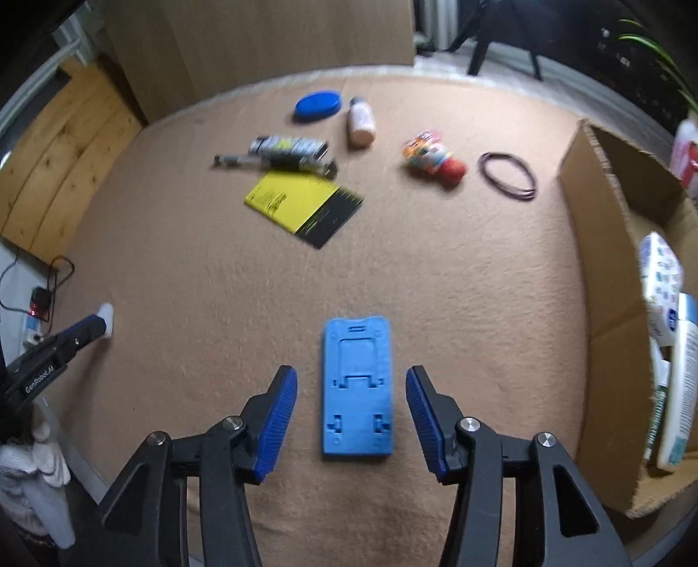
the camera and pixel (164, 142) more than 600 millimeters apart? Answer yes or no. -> no
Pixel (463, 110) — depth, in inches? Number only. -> 8.1
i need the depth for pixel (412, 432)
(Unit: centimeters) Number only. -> 13.1
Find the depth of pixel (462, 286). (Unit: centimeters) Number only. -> 15.3
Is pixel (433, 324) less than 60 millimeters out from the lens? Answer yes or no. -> no
